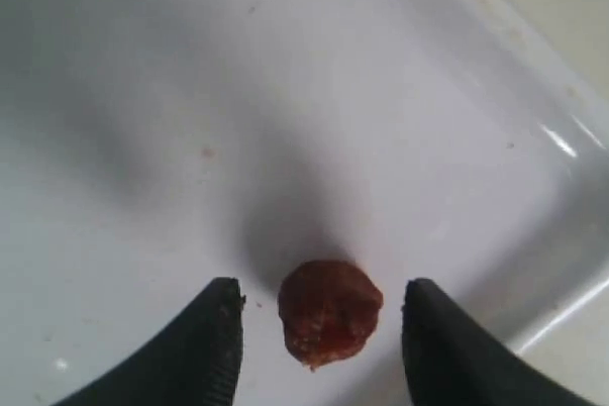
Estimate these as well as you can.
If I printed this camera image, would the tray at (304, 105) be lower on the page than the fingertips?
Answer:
no
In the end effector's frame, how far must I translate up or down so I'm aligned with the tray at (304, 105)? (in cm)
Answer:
4.4 cm up
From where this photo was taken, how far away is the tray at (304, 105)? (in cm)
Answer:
13.1 cm
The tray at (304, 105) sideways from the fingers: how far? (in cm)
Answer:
0.4 cm to the left
